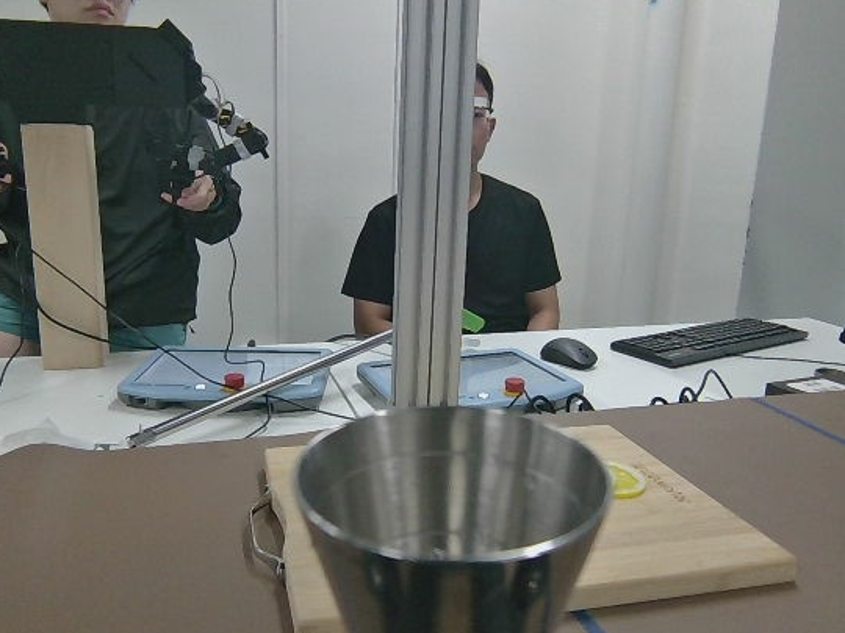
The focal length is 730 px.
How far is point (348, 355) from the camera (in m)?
1.134
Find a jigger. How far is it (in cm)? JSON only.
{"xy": [453, 518], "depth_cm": 15.3}
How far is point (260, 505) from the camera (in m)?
0.548
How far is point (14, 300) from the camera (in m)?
1.445
